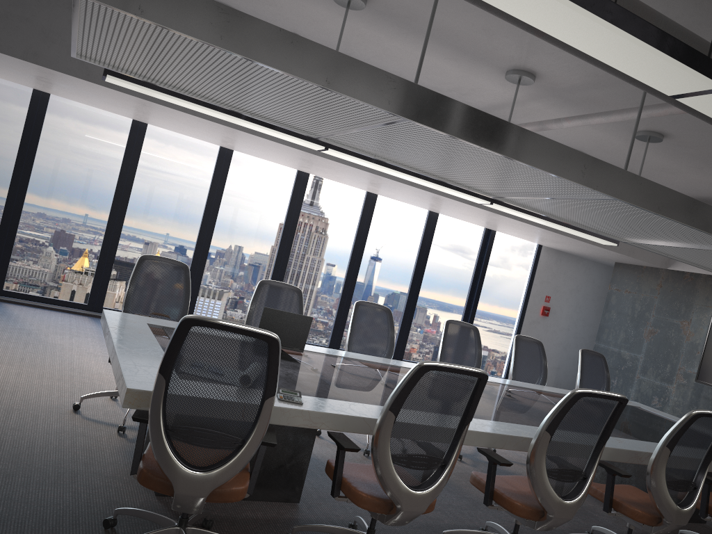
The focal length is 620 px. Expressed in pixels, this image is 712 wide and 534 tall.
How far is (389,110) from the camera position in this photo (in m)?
3.21

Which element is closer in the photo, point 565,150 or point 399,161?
point 565,150

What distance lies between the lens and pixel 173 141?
26.6ft

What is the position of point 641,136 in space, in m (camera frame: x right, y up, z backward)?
(2.72, 1.24, -5.88)

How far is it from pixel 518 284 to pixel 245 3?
7.19 m

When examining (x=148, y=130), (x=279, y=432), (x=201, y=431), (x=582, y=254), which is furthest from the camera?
(x=582, y=254)

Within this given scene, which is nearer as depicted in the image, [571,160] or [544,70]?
[571,160]

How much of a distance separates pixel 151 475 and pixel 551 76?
4.26 m

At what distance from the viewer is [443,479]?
9.52 ft

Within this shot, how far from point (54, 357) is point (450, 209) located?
546cm

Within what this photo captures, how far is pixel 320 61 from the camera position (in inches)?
119

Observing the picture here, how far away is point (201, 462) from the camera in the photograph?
8.24ft

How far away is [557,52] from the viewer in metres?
4.54

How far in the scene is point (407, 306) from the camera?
9.89 meters

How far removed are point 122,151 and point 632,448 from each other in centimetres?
668

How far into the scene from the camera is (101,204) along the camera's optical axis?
782 cm

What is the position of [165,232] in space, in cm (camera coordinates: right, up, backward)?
(-253, 46, -819)

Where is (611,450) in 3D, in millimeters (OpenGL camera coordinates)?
(1605, -1151, -3873)

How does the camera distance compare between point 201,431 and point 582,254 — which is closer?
point 201,431

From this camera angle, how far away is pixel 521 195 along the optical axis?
4.82m

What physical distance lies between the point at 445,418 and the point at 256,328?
1.12m

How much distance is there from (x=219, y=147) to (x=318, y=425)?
241 inches

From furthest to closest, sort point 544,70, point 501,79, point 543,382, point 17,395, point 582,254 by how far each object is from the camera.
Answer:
point 582,254, point 543,382, point 501,79, point 544,70, point 17,395
